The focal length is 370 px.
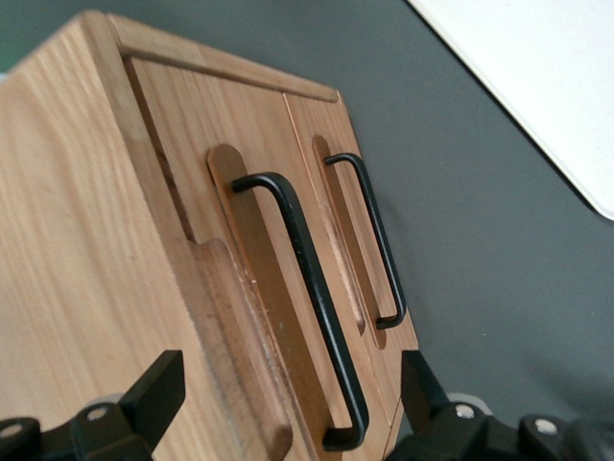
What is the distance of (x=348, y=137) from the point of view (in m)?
0.423

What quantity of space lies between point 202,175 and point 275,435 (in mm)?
140

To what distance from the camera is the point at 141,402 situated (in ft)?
0.359

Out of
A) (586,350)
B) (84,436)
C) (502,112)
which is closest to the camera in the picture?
(84,436)

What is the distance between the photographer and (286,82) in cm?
31.0

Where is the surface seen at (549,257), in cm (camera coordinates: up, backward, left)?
(-3.0, -40.5, -26.3)

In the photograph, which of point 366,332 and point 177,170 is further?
point 366,332

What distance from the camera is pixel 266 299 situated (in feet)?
0.679

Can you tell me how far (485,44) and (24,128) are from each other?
397mm

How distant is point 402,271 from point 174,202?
36.2 cm

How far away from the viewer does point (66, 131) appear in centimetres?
16.5

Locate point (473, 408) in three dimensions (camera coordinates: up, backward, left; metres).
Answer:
(-0.046, -0.094, -0.042)

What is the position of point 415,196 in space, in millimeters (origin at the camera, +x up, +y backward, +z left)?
(42, -446, -126)

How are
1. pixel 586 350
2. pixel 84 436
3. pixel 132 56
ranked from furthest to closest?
1. pixel 586 350
2. pixel 132 56
3. pixel 84 436

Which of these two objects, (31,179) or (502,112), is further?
(502,112)

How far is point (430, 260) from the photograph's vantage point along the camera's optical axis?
460mm

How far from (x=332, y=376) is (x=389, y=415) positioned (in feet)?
0.399

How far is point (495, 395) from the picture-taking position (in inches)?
18.45

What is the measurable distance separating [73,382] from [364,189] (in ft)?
0.815

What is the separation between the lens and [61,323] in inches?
7.96

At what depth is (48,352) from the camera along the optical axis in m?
0.215

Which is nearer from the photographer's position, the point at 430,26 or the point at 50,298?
the point at 50,298

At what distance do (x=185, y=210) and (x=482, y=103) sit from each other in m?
0.348
